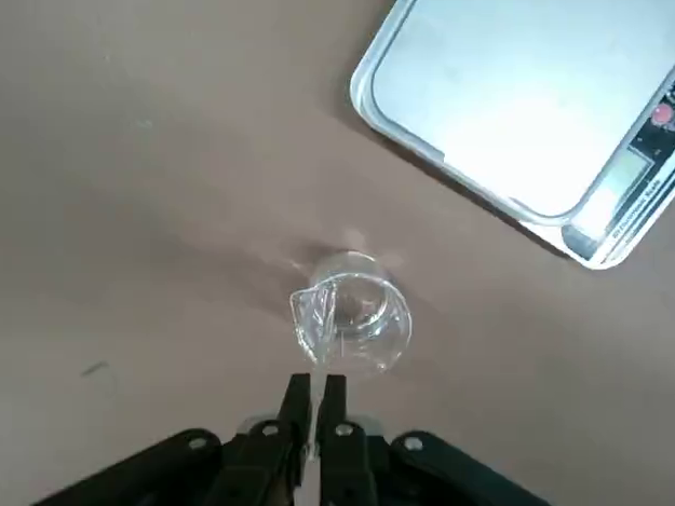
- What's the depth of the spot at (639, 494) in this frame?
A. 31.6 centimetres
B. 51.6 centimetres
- A.
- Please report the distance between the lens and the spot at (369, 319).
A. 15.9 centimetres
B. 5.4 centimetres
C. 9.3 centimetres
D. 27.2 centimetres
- D.
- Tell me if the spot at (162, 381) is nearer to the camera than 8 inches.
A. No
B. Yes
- A.
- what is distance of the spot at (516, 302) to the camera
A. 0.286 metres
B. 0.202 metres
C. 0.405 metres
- A.
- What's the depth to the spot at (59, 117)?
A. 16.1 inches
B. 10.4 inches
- B.
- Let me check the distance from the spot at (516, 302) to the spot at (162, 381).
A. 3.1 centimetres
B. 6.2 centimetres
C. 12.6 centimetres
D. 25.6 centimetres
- D.
